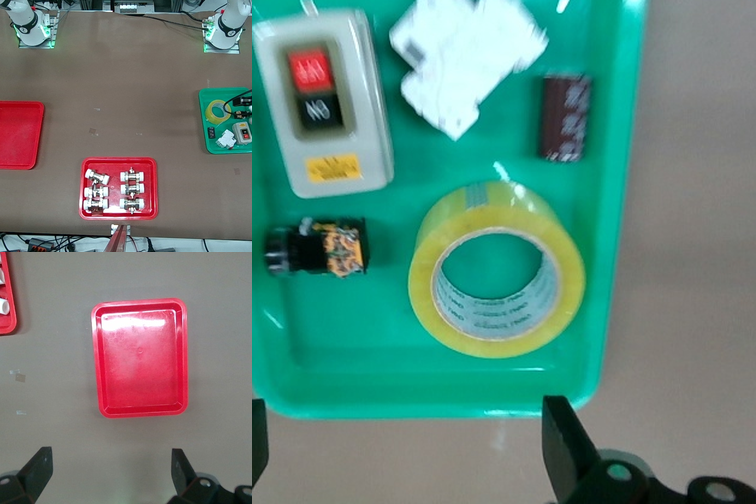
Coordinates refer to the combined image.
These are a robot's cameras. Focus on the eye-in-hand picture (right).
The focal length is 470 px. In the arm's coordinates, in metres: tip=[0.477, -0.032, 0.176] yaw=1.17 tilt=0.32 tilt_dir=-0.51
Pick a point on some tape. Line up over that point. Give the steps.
Tape: at (495, 205)
Spot straight below the gripper: (425, 249)
Error right in the picture ≈ 0.041 m
Error up in the picture ≈ 0.027 m
Picture right, in the arm's axes = (cos(yaw), sin(yaw)) = (cos(1.17), sin(1.17)) = (0.390, 0.921)
Picture up, in the arm's axes = (-sin(yaw), cos(yaw)) = (-0.921, 0.390)
Move = error right × picture right + error up × picture up = 0.041 × (0.390, 0.921) + 0.027 × (-0.921, 0.390) = (-0.009, 0.048) m
Target = tip + move = (0.477, -0.032) + (-0.009, 0.048) = (0.468, 0.016) m
Length of the move = √((-0.009)² + 0.048²) = 0.049 m
Lined up before moving (within 0.02 m)? 0.049 ≥ 0.02, so no
